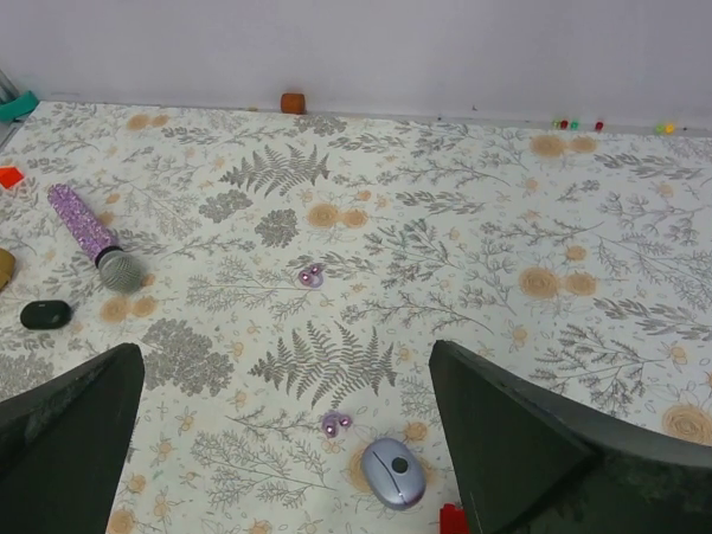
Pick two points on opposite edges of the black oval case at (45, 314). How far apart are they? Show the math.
Physical size ≈ 6.7 cm
Opposite edges: (20, 316), (71, 313)
Size in pixels = √((71 - 20)² + (316 - 313)²) = 51 px
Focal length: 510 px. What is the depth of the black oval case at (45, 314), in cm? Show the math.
Depth = focal length · physical size / size in pixels = 510 · 6.7 / 51 = 67.0 cm
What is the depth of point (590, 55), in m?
0.577
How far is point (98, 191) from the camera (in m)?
0.767
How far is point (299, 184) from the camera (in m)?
0.687
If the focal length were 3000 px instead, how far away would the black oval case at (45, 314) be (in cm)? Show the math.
Depth = focal length · physical size / size in pixels = 3000 · 6.7 / 51 = 394.1 cm
